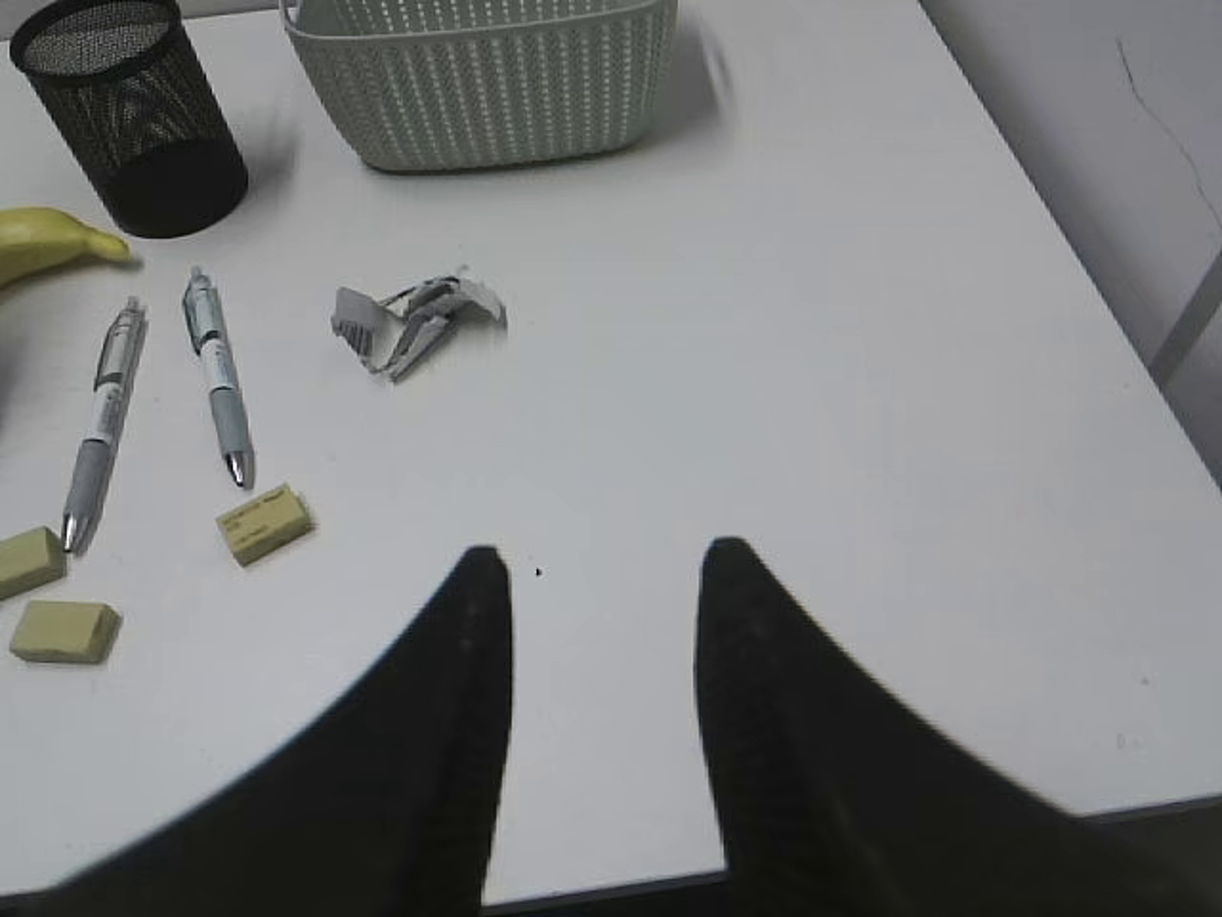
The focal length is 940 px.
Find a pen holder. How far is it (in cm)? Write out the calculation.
Pixel: (111, 67)
Endpoints: (73, 151), (201, 68)
Span in pixels = sqrt((201 - 73)^2 + (151 - 68)^2) = 153 px
Real span: about 7.5 cm
Distance = focal length * real span / span in pixels = 940 * 7.5 / 153 = 46.1 cm
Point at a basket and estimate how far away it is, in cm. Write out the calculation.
Pixel: (430, 85)
Endpoints: (314, 85), (657, 85)
Span in pixels = 657 - 314 = 343 px
Real span: about 17.5 cm
Distance = focal length * real span / span in pixels = 940 * 17.5 / 343 = 48.0 cm
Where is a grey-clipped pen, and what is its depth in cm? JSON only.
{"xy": [201, 300], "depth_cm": 46.8}
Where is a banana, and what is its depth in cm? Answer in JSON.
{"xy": [41, 237], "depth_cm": 47.2}
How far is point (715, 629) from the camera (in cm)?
10.6
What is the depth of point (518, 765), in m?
0.33
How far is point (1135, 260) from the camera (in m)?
0.46
